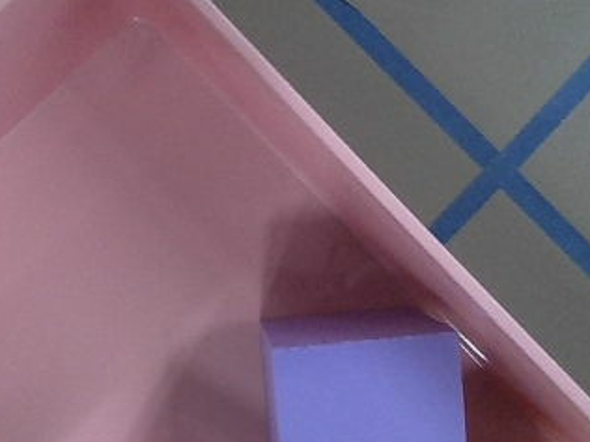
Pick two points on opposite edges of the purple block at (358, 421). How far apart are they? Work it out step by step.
Physical size: about 6.3 cm
Edges: (273, 430), (461, 412)
Size in the image = sqrt((461 - 273)^2 + (430 - 412)^2) = 189 px
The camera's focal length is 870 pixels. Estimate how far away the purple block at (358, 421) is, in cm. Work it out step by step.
Distance from the camera = focal length * physical size / size in the image = 870 * 6.3 / 189 = 29.0 cm
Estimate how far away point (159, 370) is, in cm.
33.1
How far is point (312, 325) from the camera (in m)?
0.318
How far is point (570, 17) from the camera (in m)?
0.353
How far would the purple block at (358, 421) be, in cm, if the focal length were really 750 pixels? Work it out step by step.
Distance from the camera = focal length * physical size / size in the image = 750 * 6.3 / 189 = 25.0 cm
